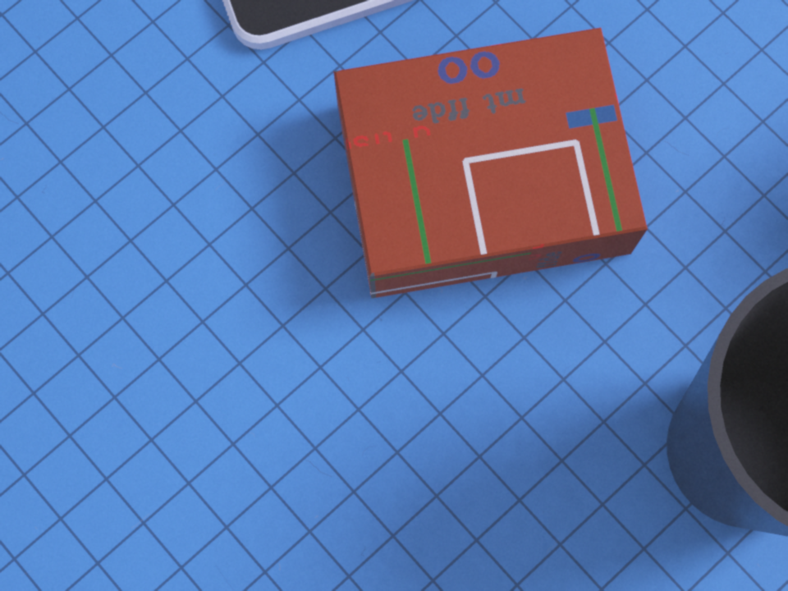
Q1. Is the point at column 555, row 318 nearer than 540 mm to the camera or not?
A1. Yes

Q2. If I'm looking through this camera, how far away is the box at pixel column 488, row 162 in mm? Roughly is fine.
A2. 399

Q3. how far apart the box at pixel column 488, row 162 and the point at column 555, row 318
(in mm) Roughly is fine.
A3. 57

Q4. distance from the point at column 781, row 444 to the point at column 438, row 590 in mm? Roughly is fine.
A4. 116

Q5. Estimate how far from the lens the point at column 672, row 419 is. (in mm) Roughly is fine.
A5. 402

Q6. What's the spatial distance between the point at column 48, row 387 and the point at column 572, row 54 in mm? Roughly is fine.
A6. 196

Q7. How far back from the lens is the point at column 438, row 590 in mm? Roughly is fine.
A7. 399

